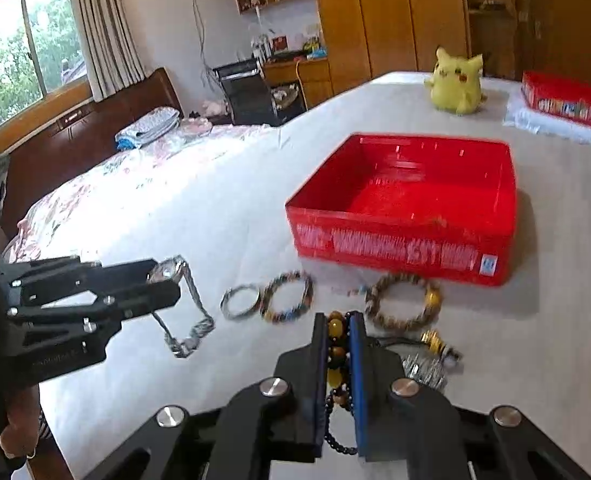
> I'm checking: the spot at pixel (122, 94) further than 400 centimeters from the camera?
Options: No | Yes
No
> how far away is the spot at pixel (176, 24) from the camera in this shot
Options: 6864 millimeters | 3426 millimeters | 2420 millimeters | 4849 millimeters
2420 millimeters
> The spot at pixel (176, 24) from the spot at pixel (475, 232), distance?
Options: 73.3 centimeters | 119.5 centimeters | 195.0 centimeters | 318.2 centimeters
318.2 centimeters
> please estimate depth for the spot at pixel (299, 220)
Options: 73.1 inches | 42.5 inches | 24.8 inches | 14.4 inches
14.4 inches
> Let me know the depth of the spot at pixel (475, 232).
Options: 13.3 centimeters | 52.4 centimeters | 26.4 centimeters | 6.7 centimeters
26.4 centimeters
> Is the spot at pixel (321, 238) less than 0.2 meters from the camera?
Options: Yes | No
No
